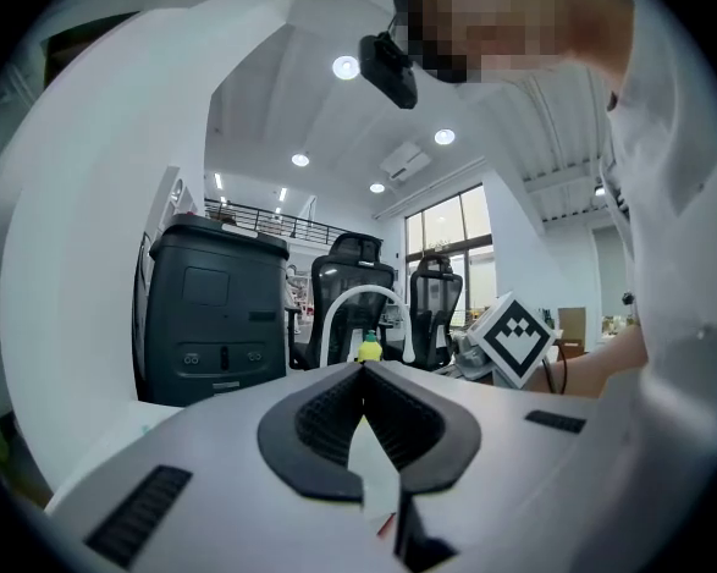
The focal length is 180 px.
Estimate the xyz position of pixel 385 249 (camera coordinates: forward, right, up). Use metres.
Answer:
(7.253, 1.081, 1.479)

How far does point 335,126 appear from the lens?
3654mm

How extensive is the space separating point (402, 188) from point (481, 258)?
3472mm

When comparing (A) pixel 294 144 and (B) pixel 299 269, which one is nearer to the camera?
(A) pixel 294 144

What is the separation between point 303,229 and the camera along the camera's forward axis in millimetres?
6064

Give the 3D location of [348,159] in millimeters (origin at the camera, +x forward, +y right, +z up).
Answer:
(4705, -301, 3717)

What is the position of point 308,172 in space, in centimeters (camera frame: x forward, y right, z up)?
(510.7, -159.2, 356.4)

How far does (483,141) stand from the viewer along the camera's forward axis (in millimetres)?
1309

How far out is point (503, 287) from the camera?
3.665m

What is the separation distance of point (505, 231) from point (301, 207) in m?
6.227

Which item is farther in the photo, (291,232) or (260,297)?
(291,232)

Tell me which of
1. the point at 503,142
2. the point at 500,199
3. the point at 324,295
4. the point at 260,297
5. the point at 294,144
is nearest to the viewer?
the point at 260,297

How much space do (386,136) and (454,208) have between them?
9.796 ft

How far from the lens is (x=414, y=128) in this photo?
353.2 centimetres

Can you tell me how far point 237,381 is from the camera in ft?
1.881

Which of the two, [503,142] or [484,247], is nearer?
[503,142]

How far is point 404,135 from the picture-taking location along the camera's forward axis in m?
3.758

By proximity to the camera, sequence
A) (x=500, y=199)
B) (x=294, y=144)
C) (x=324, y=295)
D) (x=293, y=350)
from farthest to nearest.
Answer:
1. (x=294, y=144)
2. (x=500, y=199)
3. (x=293, y=350)
4. (x=324, y=295)

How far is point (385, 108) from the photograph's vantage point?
308.2 centimetres

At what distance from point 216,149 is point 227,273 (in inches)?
239.08

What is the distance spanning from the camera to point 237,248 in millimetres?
607

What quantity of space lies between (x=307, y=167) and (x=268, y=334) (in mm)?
5858

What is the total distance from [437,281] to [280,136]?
544.2 centimetres
